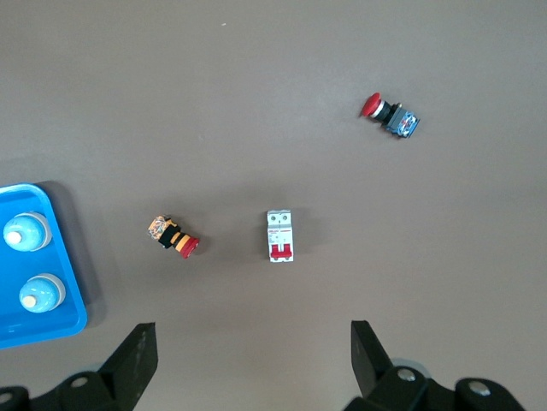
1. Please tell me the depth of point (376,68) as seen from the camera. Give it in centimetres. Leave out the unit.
49.9
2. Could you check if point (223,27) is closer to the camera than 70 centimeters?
Yes.
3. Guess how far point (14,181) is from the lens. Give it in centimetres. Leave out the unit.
53.8
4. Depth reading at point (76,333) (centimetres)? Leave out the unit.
55.4
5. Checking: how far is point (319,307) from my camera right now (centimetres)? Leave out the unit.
57.5
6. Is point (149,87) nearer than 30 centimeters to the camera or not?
No.
